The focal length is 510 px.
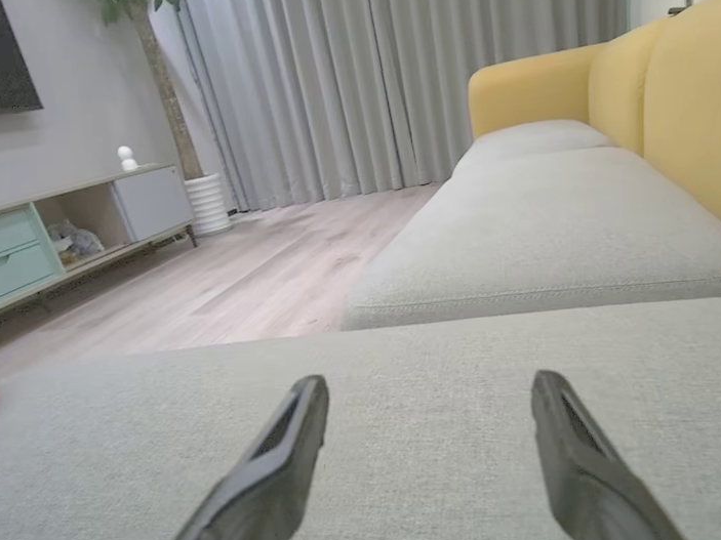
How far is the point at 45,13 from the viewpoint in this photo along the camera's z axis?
9.693 ft

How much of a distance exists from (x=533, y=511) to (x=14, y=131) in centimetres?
309.8

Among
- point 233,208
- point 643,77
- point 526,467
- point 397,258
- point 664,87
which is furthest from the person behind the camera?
point 233,208

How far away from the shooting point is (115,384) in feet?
1.609

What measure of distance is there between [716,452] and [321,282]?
182.0 cm

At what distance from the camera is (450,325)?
45.8 cm

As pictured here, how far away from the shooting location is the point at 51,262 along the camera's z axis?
2331mm

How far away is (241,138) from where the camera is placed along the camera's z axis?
410.2 centimetres

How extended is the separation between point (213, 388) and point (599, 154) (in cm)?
124.4

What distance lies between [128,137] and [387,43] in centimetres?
173.3

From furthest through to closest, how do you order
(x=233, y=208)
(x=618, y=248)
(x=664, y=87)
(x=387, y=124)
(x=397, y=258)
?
(x=233, y=208), (x=387, y=124), (x=664, y=87), (x=397, y=258), (x=618, y=248)

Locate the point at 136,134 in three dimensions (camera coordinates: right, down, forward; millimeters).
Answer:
(-1352, -809, 3420)

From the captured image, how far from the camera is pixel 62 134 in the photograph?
9.604 ft

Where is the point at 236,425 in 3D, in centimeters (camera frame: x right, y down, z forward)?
(-8.5, 10.7, 34.8)

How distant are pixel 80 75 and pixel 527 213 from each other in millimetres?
3042

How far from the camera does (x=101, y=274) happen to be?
3.054 m

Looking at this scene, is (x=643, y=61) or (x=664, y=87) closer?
(x=664, y=87)

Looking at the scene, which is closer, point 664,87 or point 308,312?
point 664,87

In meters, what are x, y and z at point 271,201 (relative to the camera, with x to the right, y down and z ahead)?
(-0.679, -0.517, 4.175)

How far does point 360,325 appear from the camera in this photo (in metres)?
0.682

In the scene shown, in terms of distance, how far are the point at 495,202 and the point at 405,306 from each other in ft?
1.275

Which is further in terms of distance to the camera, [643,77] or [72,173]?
[72,173]

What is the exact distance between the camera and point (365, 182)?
12.855 ft
